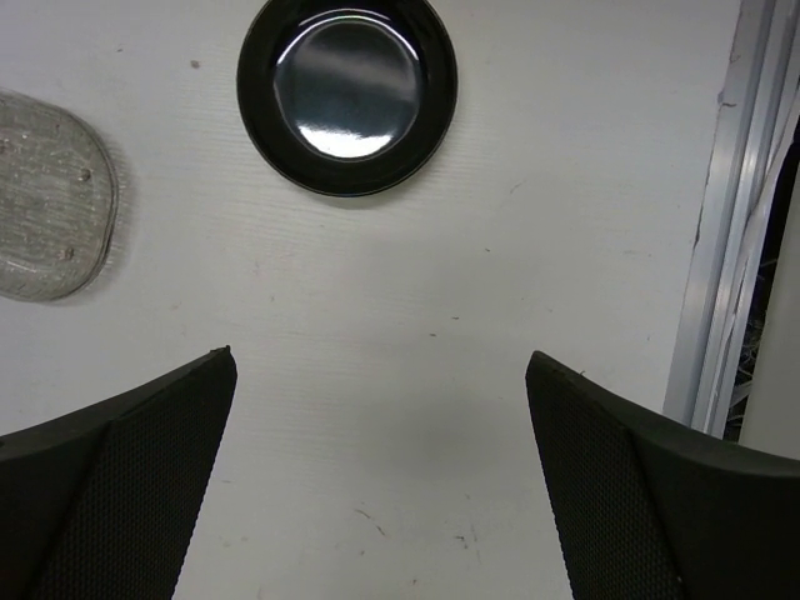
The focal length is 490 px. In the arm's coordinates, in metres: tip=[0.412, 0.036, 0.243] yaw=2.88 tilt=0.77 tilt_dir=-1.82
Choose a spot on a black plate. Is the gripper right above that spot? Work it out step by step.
Black plate: at (345, 90)
Where the gripper would land: (397, 294)
Gap right in the picture ≈ -0.038 m
Gap up in the picture ≈ 0.144 m
Picture right, in the arm's axes = (cos(yaw), sin(yaw)) = (cos(2.88), sin(2.88)) = (-0.966, 0.259)
Picture up, in the arm's axes = (-sin(yaw), cos(yaw)) = (-0.259, -0.966)
Move = gap right * picture right + gap up * picture up = -0.038 * (-0.966, 0.259) + 0.144 * (-0.259, -0.966) = (-0.001, -0.149) m
New position = tip + move = (0.412, 0.036) + (-0.001, -0.149) = (0.411, -0.113) m
Distance to move = sqrt((-0.001)^2 + (-0.149)^2) = 0.149 m
Lined up (within 0.02 m)? 0.149 >= 0.02, so no
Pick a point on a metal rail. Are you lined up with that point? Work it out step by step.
Metal rail: at (719, 250)
Where the gripper would land: (397, 294)
Gap right in the picture ≈ 0.253 m
Gap up in the picture ≈ 0.037 m
Picture right, in the arm's axes = (cos(yaw), sin(yaw)) = (cos(2.88), sin(2.88)) = (-0.966, 0.259)
Picture up, in the arm's axes = (-sin(yaw), cos(yaw)) = (-0.259, -0.966)
Move = gap right * picture right + gap up * picture up = 0.253 * (-0.966, 0.259) + 0.037 * (-0.259, -0.966) = (-0.254, 0.030) m
New position = tip + move = (0.412, 0.036) + (-0.254, 0.030) = (0.158, 0.066) m
Distance to move = sqrt((-0.254)^2 + 0.030^2) = 0.256 m
Lined up (within 0.02 m)? 0.256 >= 0.02, so no
